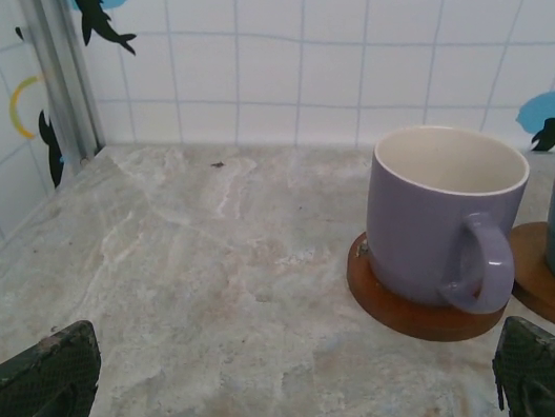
How far from the camera would you say the point at (551, 352) is?
7.5 centimeters
Depth of the point at (228, 317) from the viewer?
26.8 centimeters
Depth estimate for the point at (393, 404), please.
21.6 centimeters
